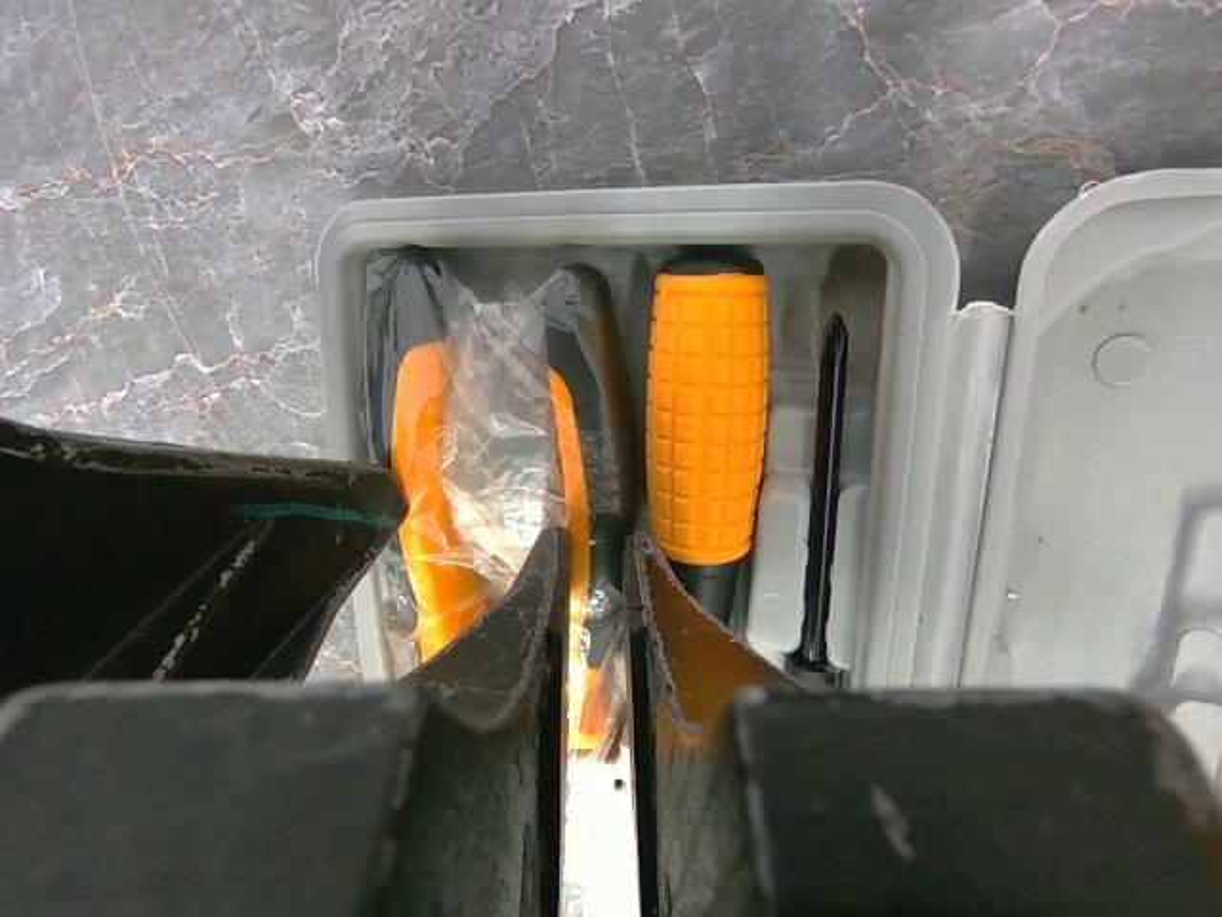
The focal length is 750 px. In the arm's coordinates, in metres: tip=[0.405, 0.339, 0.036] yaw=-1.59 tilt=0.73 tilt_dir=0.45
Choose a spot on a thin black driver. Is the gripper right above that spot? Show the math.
Thin black driver: pixel (825, 495)
Spot straight below the gripper: (597, 549)
Error right in the picture ≈ 0.043 m
Error up in the picture ≈ 0.014 m
Picture right, in the arm's axes = (cos(yaw), sin(yaw)) = (cos(-1.59), sin(-1.59)) = (-0.019, -1.000)
Picture up, in the arm's axes = (-sin(yaw), cos(yaw)) = (1.000, -0.019)
Move = error right * picture right + error up * picture up = 0.043 * (-0.019, -1.000) + 0.014 * (1.000, -0.019) = (0.013, -0.043) m
Target = tip + move = (0.405, 0.339) + (0.013, -0.043) = (0.418, 0.296) m
Distance to move = sqrt(0.013^2 + (-0.043)^2) = 0.045 m
Lined up (within 0.02 m)? 0.045 >= 0.02, so no
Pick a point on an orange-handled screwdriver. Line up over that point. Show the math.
Orange-handled screwdriver: pixel (707, 413)
Spot straight below the gripper: (597, 549)
Error right in the picture ≈ 0.022 m
Error up in the picture ≈ 0.029 m
Picture right, in the arm's axes = (cos(yaw), sin(yaw)) = (cos(-1.59), sin(-1.59)) = (-0.019, -1.000)
Picture up, in the arm's axes = (-sin(yaw), cos(yaw)) = (1.000, -0.019)
Move = error right * picture right + error up * picture up = 0.022 * (-0.019, -1.000) + 0.029 * (1.000, -0.019) = (0.029, -0.023) m
Target = tip + move = (0.405, 0.339) + (0.029, -0.023) = (0.434, 0.316) m
Distance to move = sqrt(0.029^2 + (-0.023)^2) = 0.037 m
Lined up before the move (within 0.02 m)? 0.037 >= 0.02, so no
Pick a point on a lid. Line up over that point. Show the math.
Lid: pixel (1119, 440)
Spot straight below the gripper: (597, 549)
Error right in the picture ≈ 0.090 m
Error up in the picture ≈ 0.025 m
Picture right, in the arm's axes = (cos(yaw), sin(yaw)) = (cos(-1.59), sin(-1.59)) = (-0.019, -1.000)
Picture up, in the arm's axes = (-sin(yaw), cos(yaw)) = (1.000, -0.019)
Move = error right * picture right + error up * picture up = 0.090 * (-0.019, -1.000) + 0.025 * (1.000, -0.019) = (0.023, -0.090) m
Target = tip + move = (0.405, 0.339) + (0.023, -0.090) = (0.428, 0.249) m
Distance to move = sqrt(0.023^2 + (-0.090)^2) = 0.093 m
Lined up before the move (within 0.02 m)? 0.093 >= 0.02, so no
